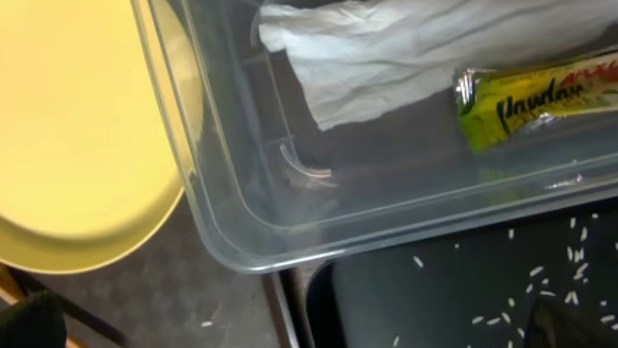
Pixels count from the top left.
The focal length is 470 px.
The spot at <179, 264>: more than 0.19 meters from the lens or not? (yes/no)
Yes
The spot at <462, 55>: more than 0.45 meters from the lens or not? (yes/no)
No
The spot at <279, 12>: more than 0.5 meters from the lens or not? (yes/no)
No
